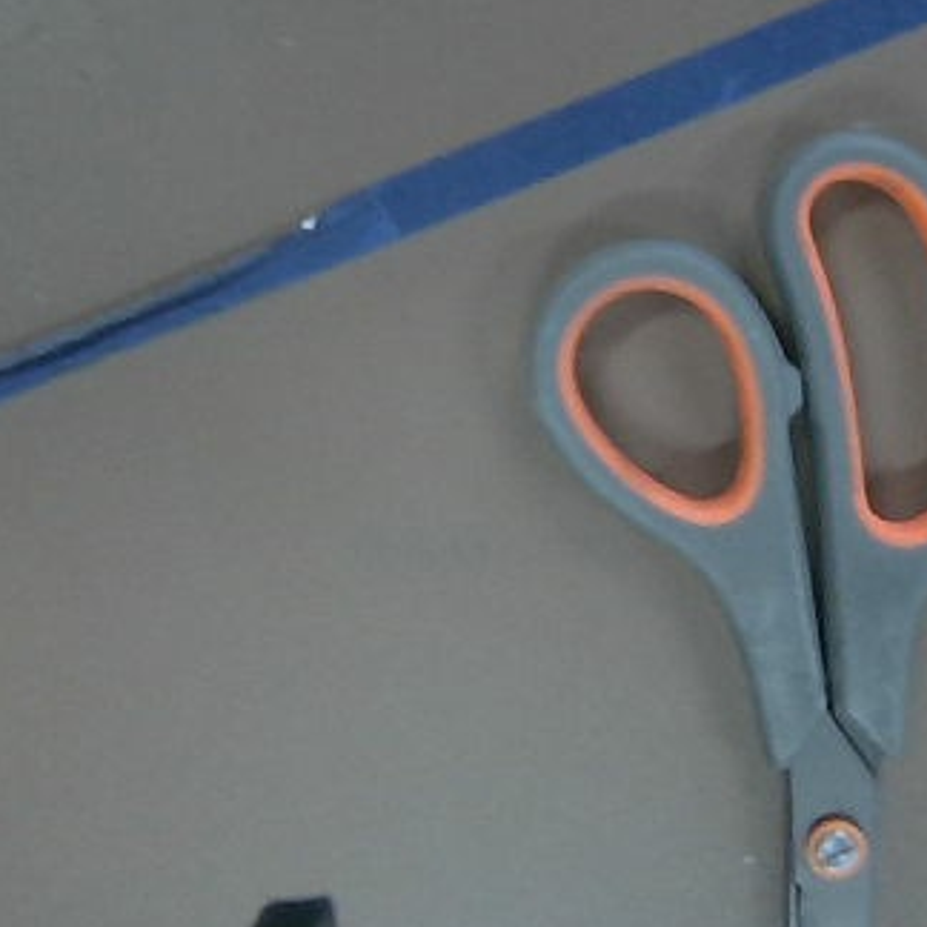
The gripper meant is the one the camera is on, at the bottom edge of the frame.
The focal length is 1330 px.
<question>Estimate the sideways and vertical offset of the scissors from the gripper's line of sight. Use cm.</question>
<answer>right: 1.9 cm, up: 2.1 cm</answer>
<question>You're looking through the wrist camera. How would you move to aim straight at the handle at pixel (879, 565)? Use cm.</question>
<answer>right: 2.8 cm, up: 3.0 cm</answer>
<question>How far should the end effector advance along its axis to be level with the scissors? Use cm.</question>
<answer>6.7 cm</answer>
